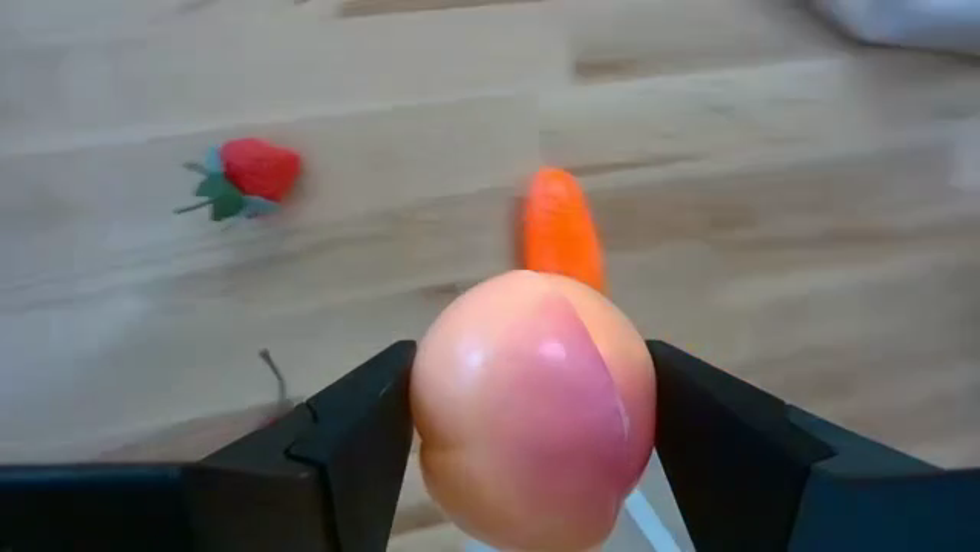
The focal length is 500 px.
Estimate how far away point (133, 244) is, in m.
0.23
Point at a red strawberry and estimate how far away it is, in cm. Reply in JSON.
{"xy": [261, 163], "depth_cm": 21.0}
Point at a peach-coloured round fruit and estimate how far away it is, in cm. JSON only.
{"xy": [536, 407], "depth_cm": 8.5}
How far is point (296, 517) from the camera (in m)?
0.05
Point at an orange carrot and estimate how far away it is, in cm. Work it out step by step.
Position in the image: (562, 252)
Endpoints: (524, 229), (594, 229)
Size in pixels = 594 - 524 = 70 px
Actual size: about 3.4 cm
Depth = focal length * actual size / size in pixels = 500 * 3.4 / 70 = 24.3 cm
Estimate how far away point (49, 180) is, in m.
0.22
